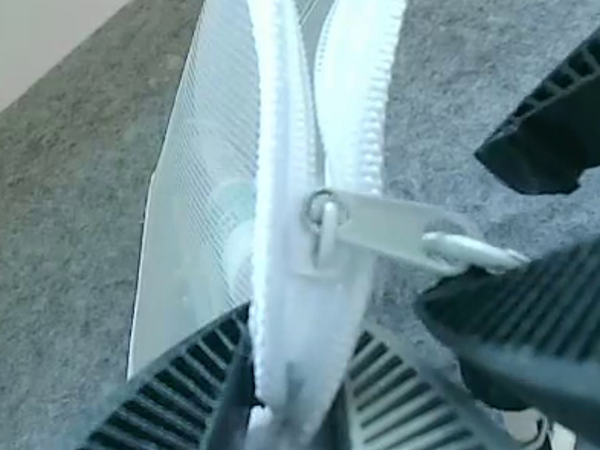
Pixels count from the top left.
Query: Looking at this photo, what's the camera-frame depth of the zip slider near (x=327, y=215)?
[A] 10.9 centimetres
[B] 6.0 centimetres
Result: A
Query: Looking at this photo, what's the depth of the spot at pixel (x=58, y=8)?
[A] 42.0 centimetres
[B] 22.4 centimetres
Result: A
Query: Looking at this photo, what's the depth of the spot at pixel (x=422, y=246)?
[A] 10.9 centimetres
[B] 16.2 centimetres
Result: A
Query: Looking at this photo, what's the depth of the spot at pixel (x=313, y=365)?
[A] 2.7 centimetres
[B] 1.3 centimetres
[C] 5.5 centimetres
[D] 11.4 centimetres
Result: D
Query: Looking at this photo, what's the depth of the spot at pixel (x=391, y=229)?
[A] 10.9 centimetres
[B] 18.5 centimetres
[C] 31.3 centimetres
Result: A
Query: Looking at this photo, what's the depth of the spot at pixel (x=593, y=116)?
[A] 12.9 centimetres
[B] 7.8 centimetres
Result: A
